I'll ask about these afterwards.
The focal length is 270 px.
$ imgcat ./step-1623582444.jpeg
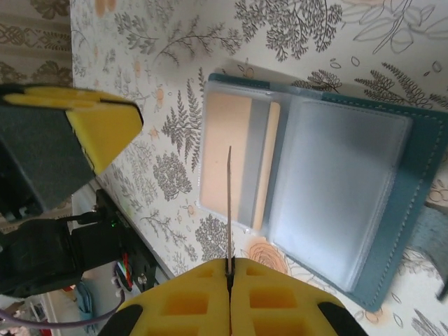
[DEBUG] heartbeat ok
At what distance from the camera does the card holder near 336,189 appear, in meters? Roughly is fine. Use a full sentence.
The depth of the card holder near 336,189 is 0.14 m.

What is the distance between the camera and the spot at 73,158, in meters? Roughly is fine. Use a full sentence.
The distance between the lens and the spot at 73,158 is 0.14 m.

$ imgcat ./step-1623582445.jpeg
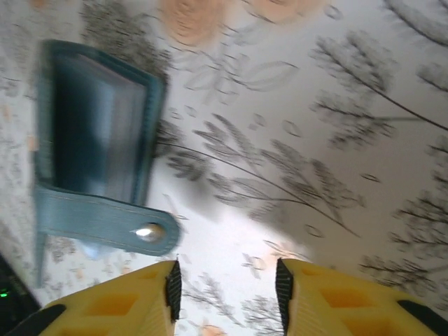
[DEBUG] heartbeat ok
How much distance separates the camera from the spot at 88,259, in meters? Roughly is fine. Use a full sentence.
The z-distance from the camera to the spot at 88,259 is 0.21 m.

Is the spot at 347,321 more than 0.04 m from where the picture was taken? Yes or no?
Yes.

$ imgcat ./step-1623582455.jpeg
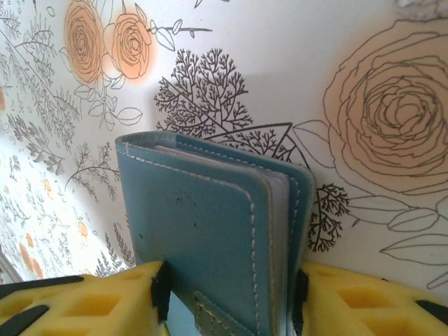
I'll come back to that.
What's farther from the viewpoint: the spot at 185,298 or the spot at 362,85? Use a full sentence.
Of the spot at 185,298 and the spot at 362,85, the camera is farther from the spot at 185,298.

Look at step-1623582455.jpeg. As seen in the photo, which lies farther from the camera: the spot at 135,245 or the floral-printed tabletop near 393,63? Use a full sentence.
Measured from the camera, the farther of the spot at 135,245 and the floral-printed tabletop near 393,63 is the spot at 135,245.

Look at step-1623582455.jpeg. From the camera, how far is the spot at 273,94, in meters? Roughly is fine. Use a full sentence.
The spot at 273,94 is at a depth of 0.08 m.

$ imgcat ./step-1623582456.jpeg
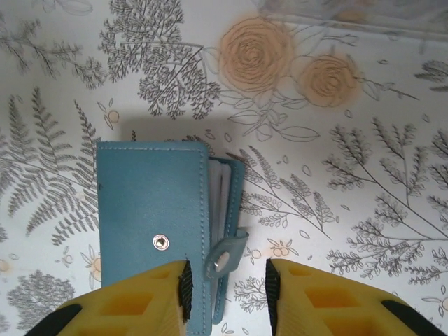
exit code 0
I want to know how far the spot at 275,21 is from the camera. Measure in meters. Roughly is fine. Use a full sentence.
Measured from the camera, the spot at 275,21 is 0.14 m away.

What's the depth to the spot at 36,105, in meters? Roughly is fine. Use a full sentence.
The z-distance from the camera to the spot at 36,105 is 0.18 m.

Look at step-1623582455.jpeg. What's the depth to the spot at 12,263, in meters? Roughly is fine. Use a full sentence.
Seen from the camera, the spot at 12,263 lies at a depth of 0.42 m.

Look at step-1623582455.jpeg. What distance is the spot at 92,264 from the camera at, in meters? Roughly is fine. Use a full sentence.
The distance from the camera to the spot at 92,264 is 0.21 m.

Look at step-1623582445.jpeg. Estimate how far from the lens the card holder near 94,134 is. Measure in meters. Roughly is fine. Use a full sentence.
The card holder near 94,134 has a depth from the camera of 0.12 m.

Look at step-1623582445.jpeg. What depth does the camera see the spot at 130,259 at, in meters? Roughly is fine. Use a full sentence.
The spot at 130,259 has a depth from the camera of 0.18 m.

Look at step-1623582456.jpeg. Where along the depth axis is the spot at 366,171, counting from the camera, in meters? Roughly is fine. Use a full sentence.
The spot at 366,171 appears at a camera distance of 0.15 m.

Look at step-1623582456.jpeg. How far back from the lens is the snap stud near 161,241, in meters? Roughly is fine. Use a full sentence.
Seen from the camera, the snap stud near 161,241 lies at a depth of 0.14 m.

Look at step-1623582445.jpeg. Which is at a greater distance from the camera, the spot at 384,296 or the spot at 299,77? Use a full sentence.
Looking at the spot at 384,296 and the spot at 299,77, the one further back is the spot at 299,77.

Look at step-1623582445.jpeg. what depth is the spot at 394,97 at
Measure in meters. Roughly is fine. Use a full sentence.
Measured from the camera, the spot at 394,97 is 0.08 m away.

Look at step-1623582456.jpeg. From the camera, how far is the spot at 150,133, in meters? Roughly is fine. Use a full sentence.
The spot at 150,133 appears at a camera distance of 0.16 m.

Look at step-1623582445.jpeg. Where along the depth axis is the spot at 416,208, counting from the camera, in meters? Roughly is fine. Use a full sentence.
As far as I can tell, the spot at 416,208 is 0.08 m from the camera.

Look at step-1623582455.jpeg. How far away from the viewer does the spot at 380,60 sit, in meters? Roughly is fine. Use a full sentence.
From where the picture was taken, the spot at 380,60 is about 0.06 m away.

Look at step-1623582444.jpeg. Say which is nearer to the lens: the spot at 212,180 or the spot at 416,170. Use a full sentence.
Of the spot at 212,180 and the spot at 416,170, the one in front from the camera's view is the spot at 416,170.

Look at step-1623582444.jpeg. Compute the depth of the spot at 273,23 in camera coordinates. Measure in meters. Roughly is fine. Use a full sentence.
Relative to the camera, the spot at 273,23 sits at a depth of 0.17 m.

